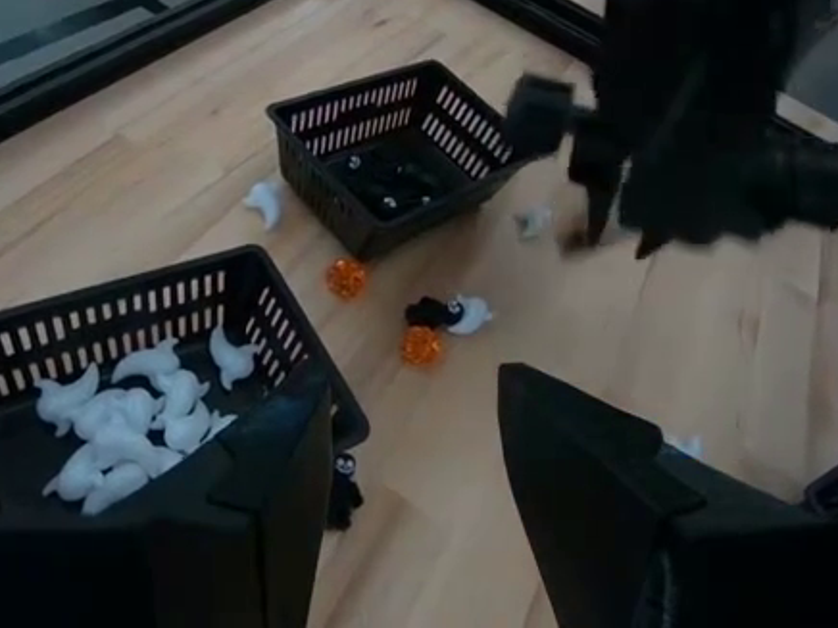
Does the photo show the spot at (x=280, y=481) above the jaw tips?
No.
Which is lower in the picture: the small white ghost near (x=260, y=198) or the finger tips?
The finger tips are lower in the picture.
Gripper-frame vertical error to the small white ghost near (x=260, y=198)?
The gripper's vertical error to the small white ghost near (x=260, y=198), expressed in its own frame, is 2.7 cm down.
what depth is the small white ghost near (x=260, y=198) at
The small white ghost near (x=260, y=198) appears at a camera distance of 39.7 cm.
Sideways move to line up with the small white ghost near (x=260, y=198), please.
Relative to the jaws, the side-to-side position of the small white ghost near (x=260, y=198) is 8.4 cm left.
